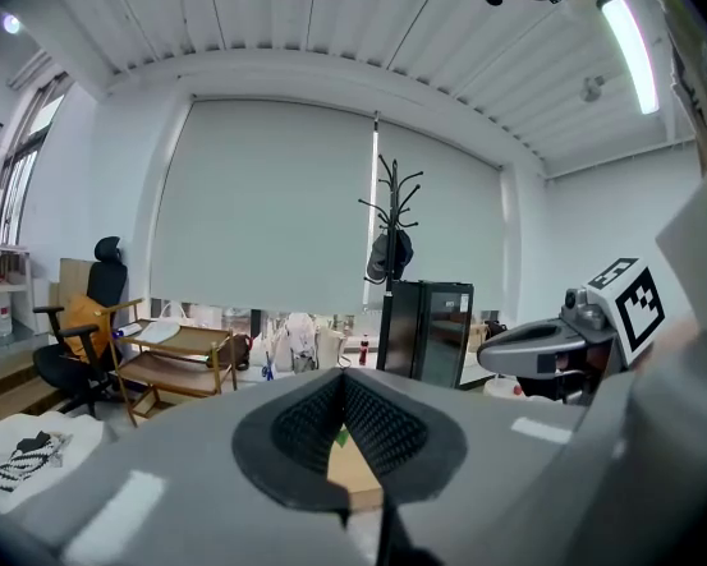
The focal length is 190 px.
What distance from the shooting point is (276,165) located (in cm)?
133.8

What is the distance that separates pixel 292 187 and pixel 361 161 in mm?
654

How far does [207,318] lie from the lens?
1625 millimetres

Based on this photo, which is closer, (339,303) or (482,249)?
(339,303)

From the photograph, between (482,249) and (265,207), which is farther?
(482,249)

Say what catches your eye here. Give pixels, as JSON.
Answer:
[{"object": "tabletop", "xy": [214, 546]}]

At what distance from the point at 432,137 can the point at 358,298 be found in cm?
189.3

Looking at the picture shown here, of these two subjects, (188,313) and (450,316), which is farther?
(188,313)

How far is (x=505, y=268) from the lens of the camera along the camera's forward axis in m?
2.076

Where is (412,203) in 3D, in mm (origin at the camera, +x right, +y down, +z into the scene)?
(546, -727, 1662)

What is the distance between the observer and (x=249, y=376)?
3.694 feet

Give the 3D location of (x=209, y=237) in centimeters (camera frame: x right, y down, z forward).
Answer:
(-110.0, -34.5, 123.3)

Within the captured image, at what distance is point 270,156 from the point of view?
1318 mm

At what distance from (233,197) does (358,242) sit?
3.499 ft

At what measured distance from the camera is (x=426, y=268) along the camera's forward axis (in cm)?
172.7

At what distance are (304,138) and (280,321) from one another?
159.1cm

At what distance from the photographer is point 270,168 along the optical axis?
1326 mm

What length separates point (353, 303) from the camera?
61.76 inches
